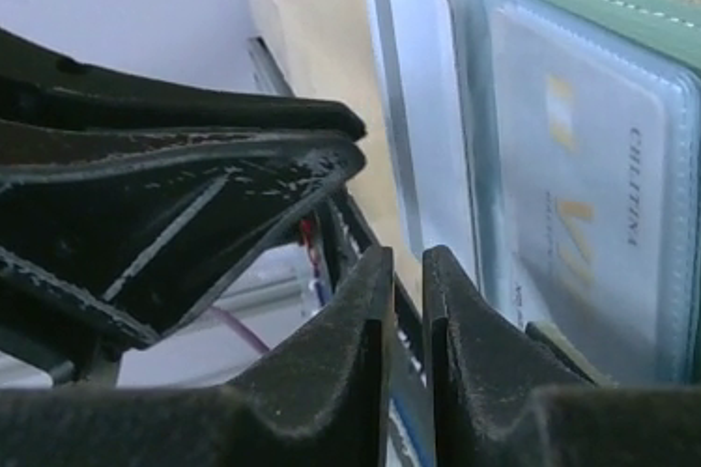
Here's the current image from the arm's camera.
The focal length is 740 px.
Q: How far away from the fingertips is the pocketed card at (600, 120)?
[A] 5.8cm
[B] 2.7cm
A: A
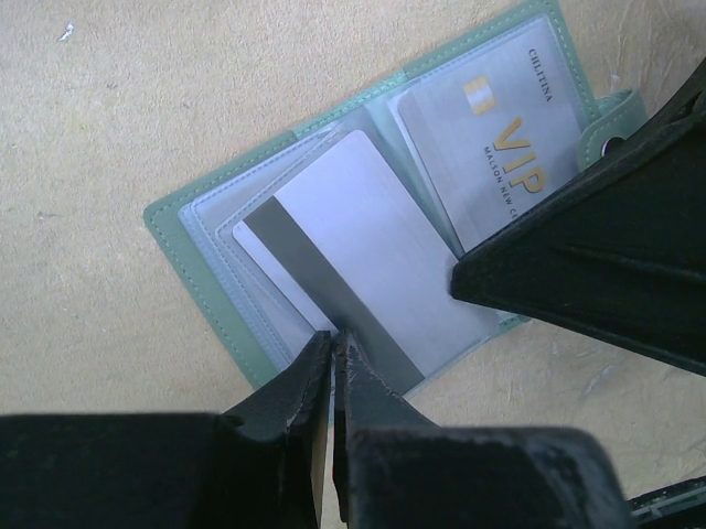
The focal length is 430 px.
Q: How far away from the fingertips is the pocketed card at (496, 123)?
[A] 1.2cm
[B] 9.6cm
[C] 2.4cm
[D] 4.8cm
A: B
